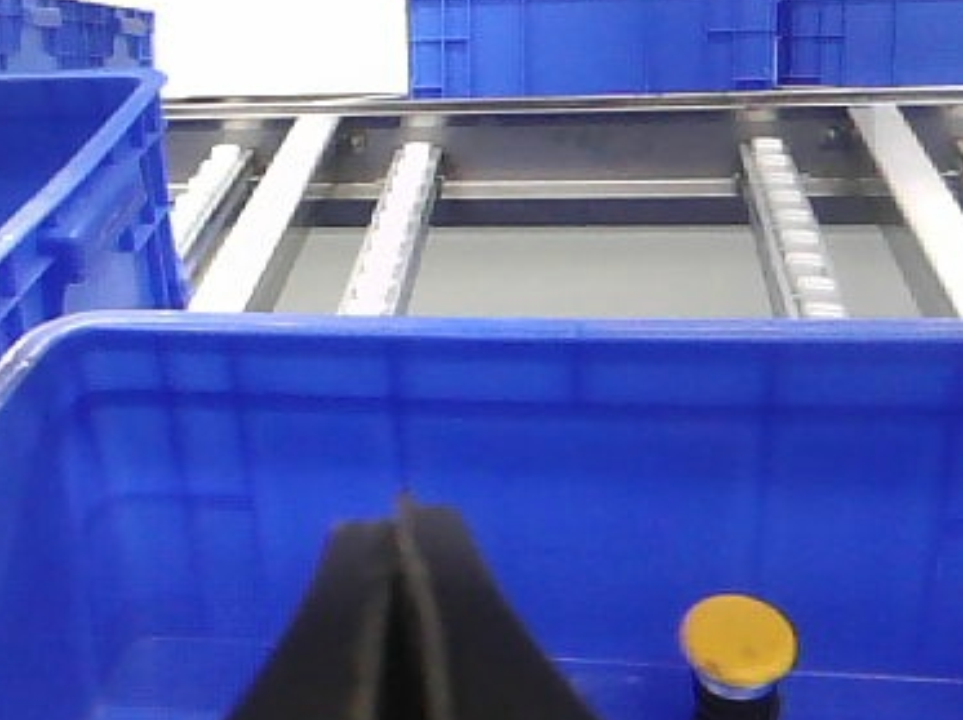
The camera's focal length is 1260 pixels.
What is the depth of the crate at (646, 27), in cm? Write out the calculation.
True size ≈ 38.1 cm
Edge pixels: (409, 37), (775, 22)
Apparent size = √((775 − 409)² + (37 − 22)²) = 366 px
Distance = focal length × true size ÷ apparent size = 1260 × 38.1 ÷ 366 = 131.2 cm
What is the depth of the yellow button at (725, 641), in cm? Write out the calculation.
True size ≈ 3.7 cm
Edge pixels: (682, 641), (796, 641)
Apparent size = 796 − 682 = 114 px
Distance = focal length × true size ÷ apparent size = 1260 × 3.7 ÷ 114 = 40.9 cm
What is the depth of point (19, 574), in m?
0.45
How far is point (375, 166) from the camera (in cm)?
108.2
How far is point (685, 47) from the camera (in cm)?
132.9
